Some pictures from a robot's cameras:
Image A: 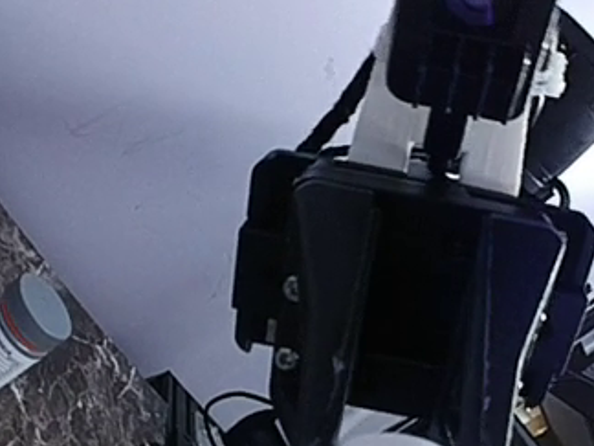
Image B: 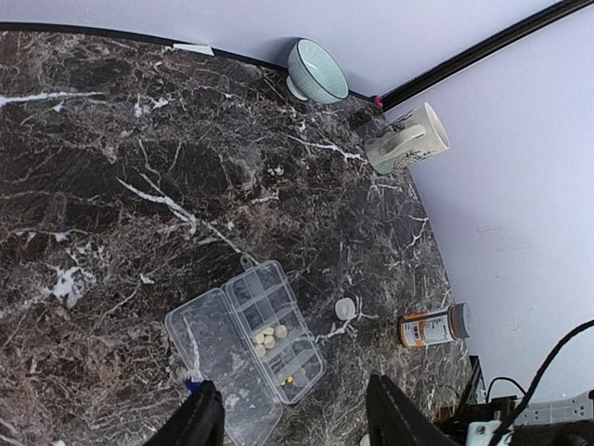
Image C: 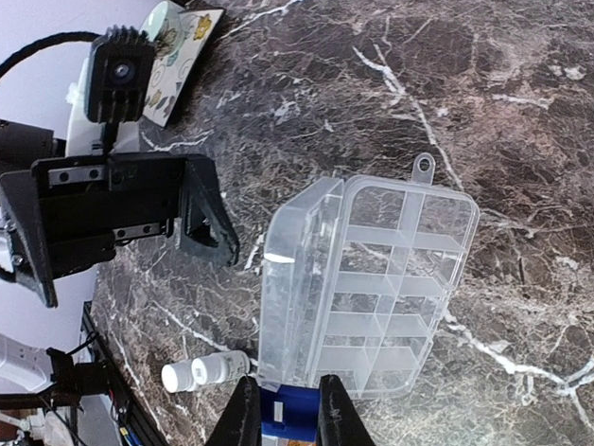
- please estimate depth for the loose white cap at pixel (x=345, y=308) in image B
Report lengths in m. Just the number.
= 0.369
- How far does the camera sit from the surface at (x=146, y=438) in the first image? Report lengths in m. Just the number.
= 0.643
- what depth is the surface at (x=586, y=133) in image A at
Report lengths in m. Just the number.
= 0.220
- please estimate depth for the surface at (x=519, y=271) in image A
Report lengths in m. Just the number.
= 0.141
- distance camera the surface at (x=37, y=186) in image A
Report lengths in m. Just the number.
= 0.726
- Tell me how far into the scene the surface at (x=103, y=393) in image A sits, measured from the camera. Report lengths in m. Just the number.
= 0.620
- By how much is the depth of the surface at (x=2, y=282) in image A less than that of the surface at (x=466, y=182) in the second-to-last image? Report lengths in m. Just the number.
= 0.130
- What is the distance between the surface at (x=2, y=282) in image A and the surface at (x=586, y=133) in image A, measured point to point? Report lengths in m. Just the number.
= 0.528
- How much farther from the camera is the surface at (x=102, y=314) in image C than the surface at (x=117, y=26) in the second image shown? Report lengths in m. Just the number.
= 0.279
